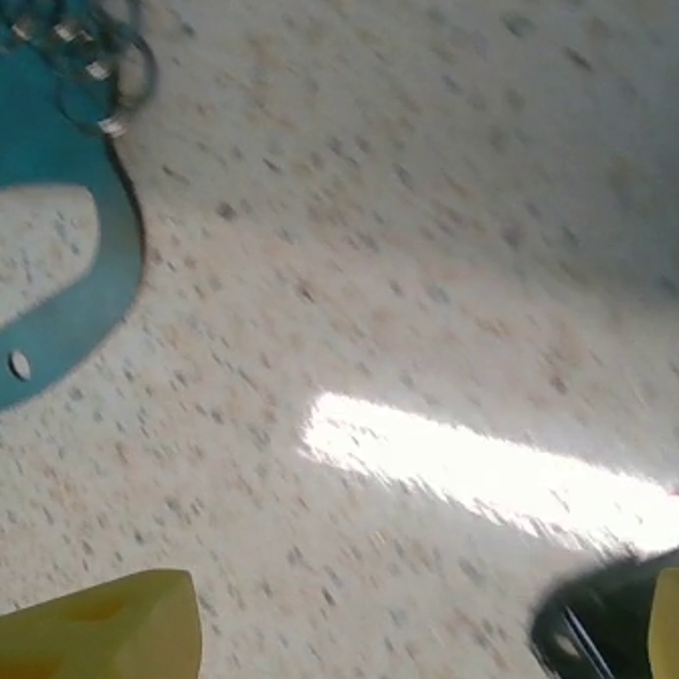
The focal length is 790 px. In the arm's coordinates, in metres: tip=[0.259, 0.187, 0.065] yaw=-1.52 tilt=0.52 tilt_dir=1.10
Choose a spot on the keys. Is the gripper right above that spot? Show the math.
Keys: at (631, 621)
Going straight down, the gripper lands at: (559, 451)
Error right in the picture ≈ 0.015 m
Error up in the picture ≈ -0.029 m
Picture right, in the arm's axes = (cos(yaw), sin(yaw)) = (cos(-1.52), sin(-1.52)) = (0.051, -0.999)
Picture up, in the arm's axes = (-sin(yaw), cos(yaw)) = (0.999, 0.051)
Move = error right · picture right + error up · picture up = 0.015 · (0.051, -0.999) + (-0.029) · (0.999, 0.051) = (-0.028, -0.016) m
New position = tip + move = (0.259, 0.187) + (-0.028, -0.016) = (0.231, 0.171) m
Length of the move = √((-0.028)² + (-0.016)²) = 0.032 m
Lined up (within 0.02 m)? 0.032 ≥ 0.02, so no
